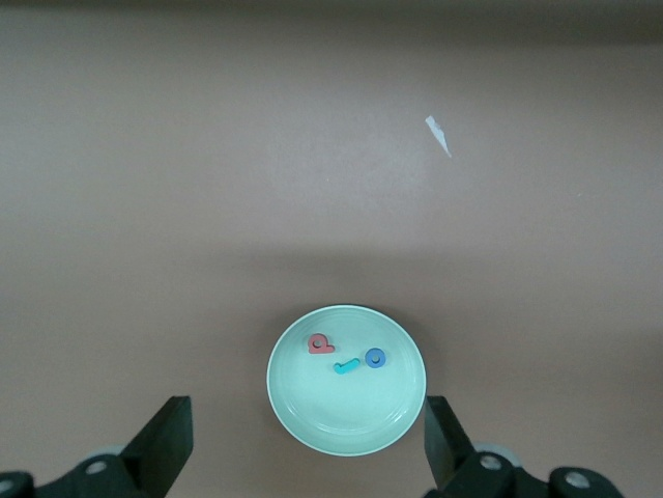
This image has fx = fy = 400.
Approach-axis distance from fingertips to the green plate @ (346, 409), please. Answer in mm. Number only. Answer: 348
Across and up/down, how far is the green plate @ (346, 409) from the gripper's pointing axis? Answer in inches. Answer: right 1.0 and down 6.8
